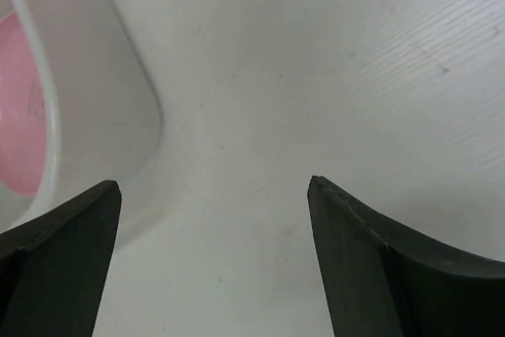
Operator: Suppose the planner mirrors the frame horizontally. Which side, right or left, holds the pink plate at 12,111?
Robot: right
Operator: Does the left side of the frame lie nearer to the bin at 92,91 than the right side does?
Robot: yes
